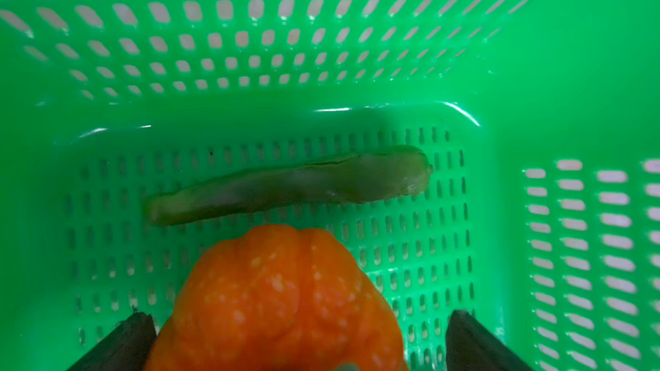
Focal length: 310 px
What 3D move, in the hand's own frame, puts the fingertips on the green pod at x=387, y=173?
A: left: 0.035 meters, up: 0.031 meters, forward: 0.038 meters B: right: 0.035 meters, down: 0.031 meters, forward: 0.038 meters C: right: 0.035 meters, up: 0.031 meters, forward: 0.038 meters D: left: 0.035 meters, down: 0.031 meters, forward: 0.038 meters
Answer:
C
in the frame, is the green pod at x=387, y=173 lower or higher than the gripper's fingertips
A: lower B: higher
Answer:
B
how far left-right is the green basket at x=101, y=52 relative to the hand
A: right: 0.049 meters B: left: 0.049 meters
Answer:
B
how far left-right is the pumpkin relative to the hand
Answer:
Left: 0.003 meters
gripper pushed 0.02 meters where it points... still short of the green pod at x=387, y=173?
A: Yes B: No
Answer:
A
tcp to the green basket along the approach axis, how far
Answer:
0.020 meters
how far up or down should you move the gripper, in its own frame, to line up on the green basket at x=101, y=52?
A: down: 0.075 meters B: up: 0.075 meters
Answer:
B
